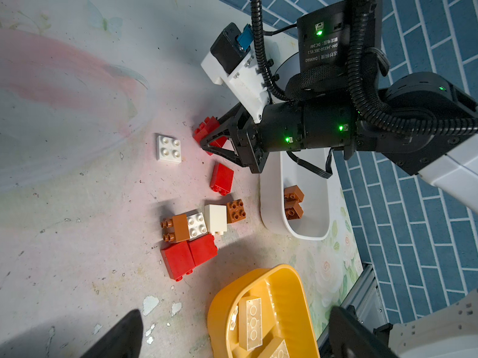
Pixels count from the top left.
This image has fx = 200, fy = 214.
Prompt: Align with the yellow tray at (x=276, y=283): left or right?
A: left B: right
Response: B: right

Prompt: remaining gripper advance to the yellow tray?
A: 200 mm B: 320 mm
Response: A: 200 mm

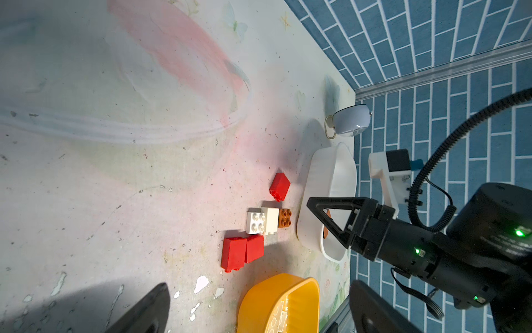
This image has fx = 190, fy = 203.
Prompt: Align with the brown lego at (x=285, y=213): left or right?
A: right B: left
Response: A: right

Prompt: remaining gripper advance to the yellow tray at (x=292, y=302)?
A: 108 mm B: 42 mm C: 68 mm D: 173 mm
Response: D: 173 mm

